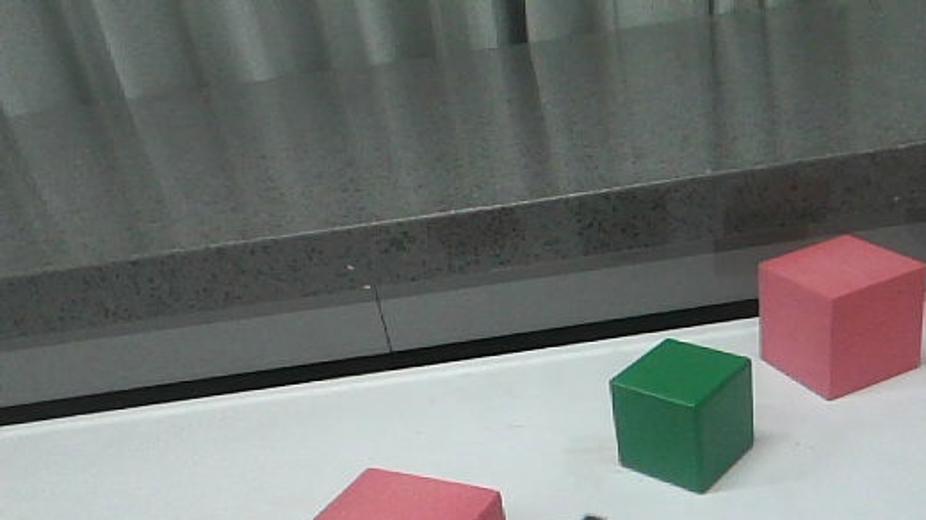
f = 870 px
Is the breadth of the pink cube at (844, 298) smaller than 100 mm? Yes.
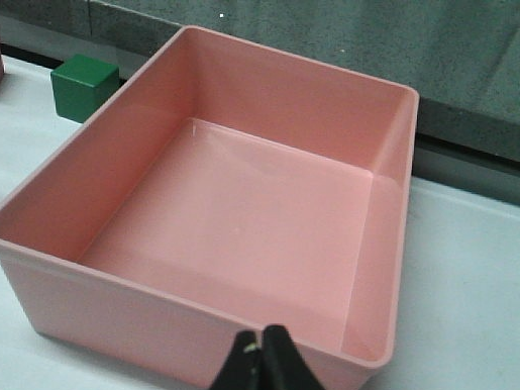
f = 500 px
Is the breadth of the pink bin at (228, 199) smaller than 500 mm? Yes.
